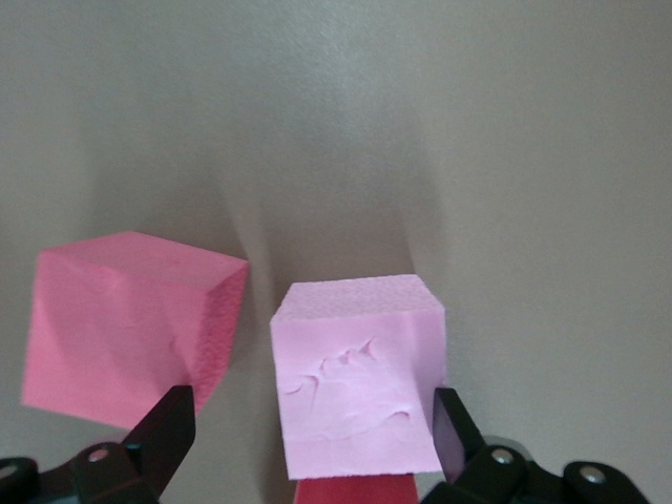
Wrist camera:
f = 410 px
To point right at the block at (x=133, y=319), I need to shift 6 centimeters to the left and 4 centimeters up.
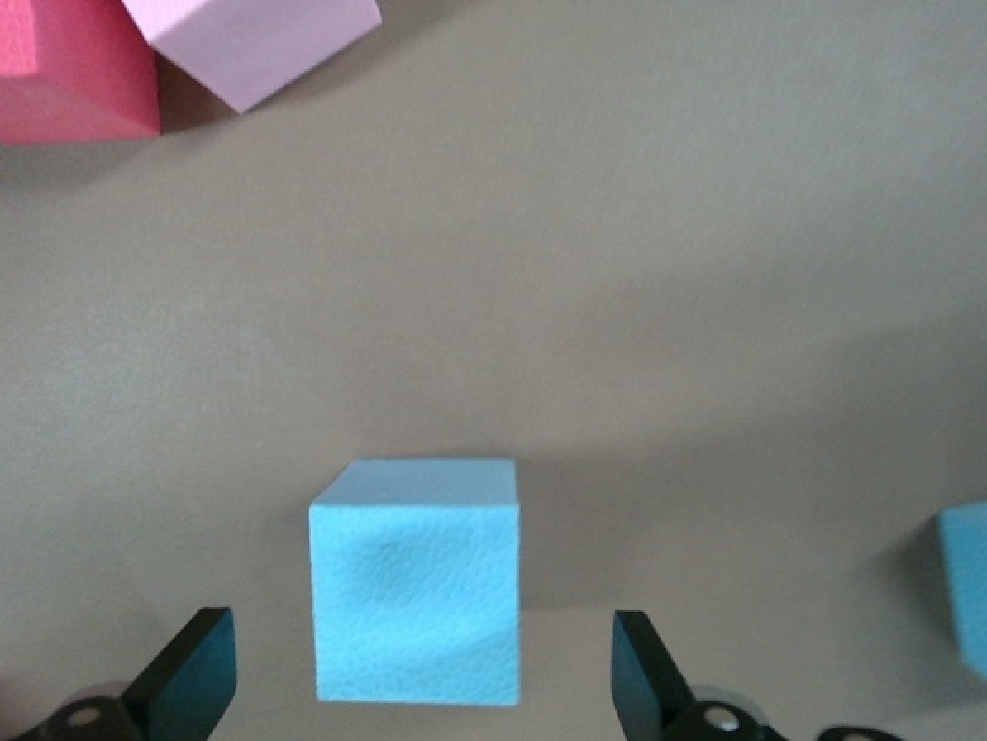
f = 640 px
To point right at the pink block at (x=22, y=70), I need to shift 11 centimeters to the left and 15 centimeters up.
